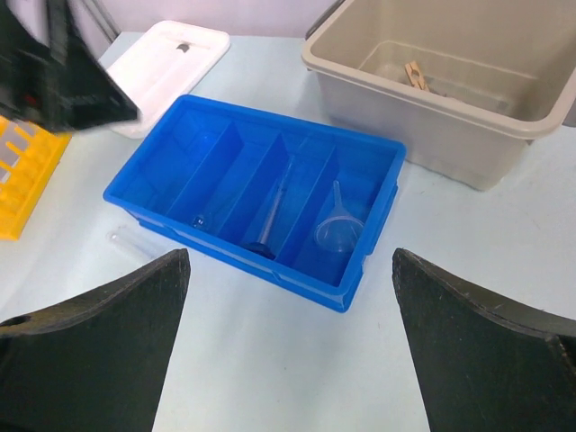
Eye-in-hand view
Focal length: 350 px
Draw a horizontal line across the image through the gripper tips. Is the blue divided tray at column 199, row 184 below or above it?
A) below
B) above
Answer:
B
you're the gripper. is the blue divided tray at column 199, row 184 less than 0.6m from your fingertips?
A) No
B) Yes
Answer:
B
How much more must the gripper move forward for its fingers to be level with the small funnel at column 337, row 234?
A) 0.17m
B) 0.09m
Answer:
A
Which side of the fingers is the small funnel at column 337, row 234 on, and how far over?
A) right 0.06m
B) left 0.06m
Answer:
A
